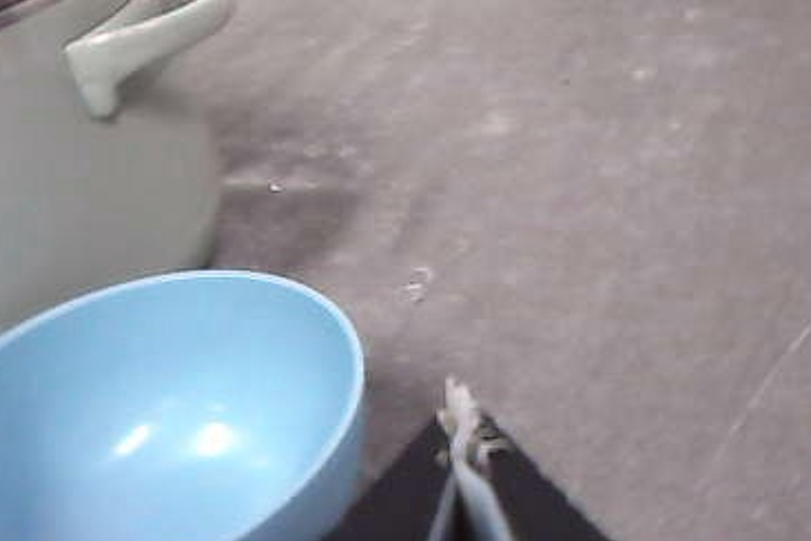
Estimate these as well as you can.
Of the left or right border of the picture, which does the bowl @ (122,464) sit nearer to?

left

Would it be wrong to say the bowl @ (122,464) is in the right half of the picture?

yes

